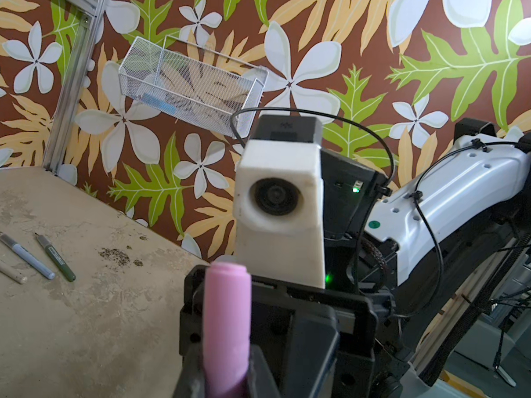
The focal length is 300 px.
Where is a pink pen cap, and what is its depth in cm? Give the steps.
Position in the image: (226, 312)
Opposite edges: (202, 362), (248, 363)
Apparent size = √((248 - 202)² + (363 - 362)²) = 46 px
Real size ≈ 1.2 cm
Distance from the camera = focal length · real size / apparent size = 300 · 1.2 / 46 = 7.8 cm
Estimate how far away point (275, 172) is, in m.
0.11
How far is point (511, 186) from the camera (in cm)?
28.1
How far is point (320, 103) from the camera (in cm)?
63.4
